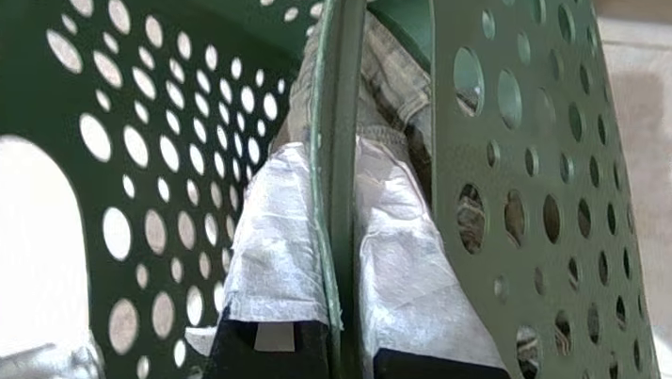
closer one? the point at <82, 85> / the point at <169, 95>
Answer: point at <82, 85>
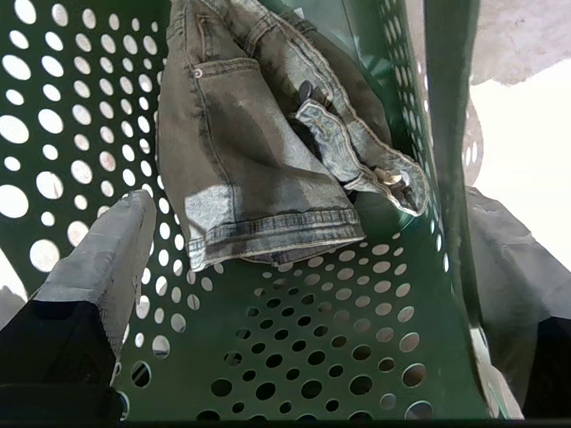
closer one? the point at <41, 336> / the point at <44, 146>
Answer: point at <41, 336>
